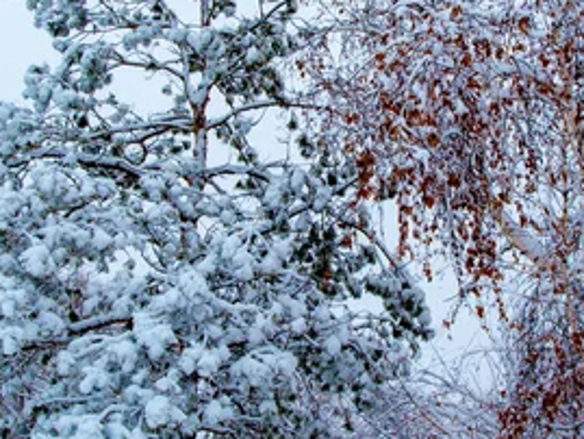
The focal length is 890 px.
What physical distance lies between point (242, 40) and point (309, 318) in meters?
3.58

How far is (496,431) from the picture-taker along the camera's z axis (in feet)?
26.4

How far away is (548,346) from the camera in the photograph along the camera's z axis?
21.1 ft

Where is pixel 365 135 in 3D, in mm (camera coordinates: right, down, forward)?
(610, -693, 7301)

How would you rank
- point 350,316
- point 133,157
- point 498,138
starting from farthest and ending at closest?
1. point 133,157
2. point 350,316
3. point 498,138

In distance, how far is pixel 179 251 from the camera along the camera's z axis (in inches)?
360

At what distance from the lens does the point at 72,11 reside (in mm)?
10566

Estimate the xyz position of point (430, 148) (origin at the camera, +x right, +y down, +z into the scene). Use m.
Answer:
(0.99, -0.51, 6.30)

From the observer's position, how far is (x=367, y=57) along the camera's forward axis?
8402mm

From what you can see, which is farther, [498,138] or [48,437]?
[48,437]

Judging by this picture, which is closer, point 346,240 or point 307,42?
point 346,240

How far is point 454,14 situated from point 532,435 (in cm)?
316

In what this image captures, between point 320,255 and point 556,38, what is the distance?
428 centimetres

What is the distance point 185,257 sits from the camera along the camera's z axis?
9.04 m

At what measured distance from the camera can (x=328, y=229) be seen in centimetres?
979

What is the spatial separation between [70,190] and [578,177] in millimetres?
4558

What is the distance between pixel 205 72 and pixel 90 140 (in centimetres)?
155

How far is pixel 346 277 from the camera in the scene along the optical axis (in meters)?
10.1

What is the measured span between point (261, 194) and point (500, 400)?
13.7 feet

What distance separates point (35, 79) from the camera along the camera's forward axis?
10.4 meters

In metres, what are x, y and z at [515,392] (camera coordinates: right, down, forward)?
(1.60, 1.23, 6.39)

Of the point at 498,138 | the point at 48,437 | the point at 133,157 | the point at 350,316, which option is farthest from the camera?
the point at 133,157

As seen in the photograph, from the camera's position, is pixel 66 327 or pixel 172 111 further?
pixel 172 111
